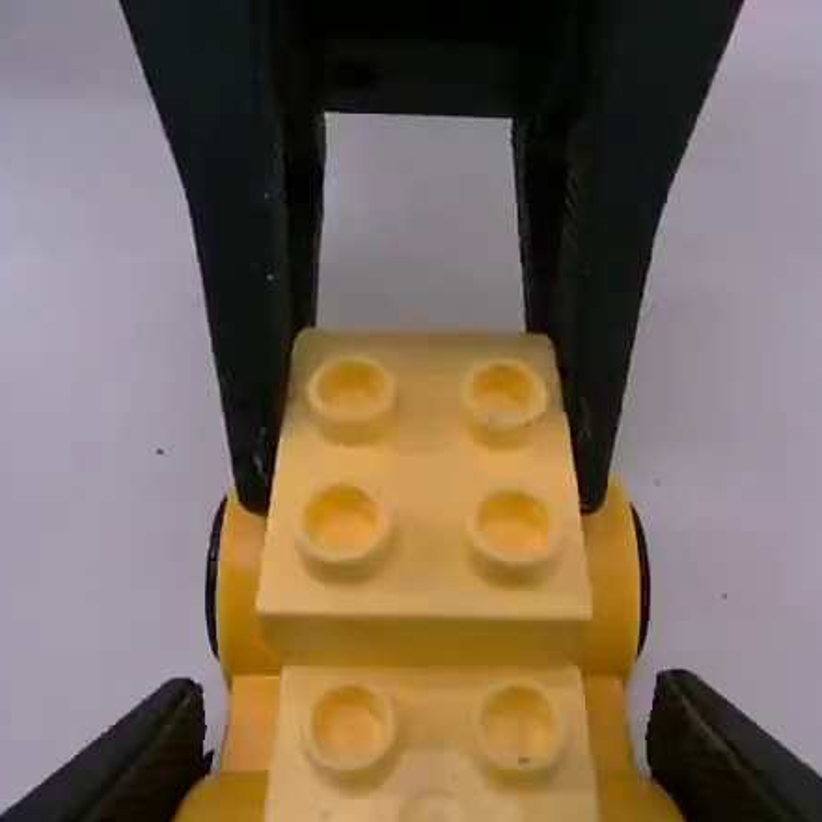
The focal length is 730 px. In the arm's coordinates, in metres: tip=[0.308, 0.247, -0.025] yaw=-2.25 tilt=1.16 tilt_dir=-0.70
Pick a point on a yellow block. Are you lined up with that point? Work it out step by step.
Yellow block: at (425, 470)
Where the gripper would land if lowered vertically: (436, 718)
Gap right in the image ≈ -0.002 m
Gap up in the image ≈ 0.015 m
Image right, in the arm's axes = (cos(yaw), sin(yaw)) = (cos(-2.25), sin(-2.25)) = (-0.628, -0.778)
Image up, in the arm's axes = (-sin(yaw), cos(yaw)) = (0.778, -0.628)
Move = gap right · image right + gap up · image up = -0.002 · (-0.628, -0.778) + 0.015 · (0.778, -0.628) = (0.013, -0.008) m
Goal = tip + move = (0.308, 0.247) + (0.013, -0.008) = (0.321, 0.239) m
Distance to move = √(0.013² + (-0.008)²) = 0.015 m
Lined up (within 0.02 m)? 0.015 < 0.02, so yes
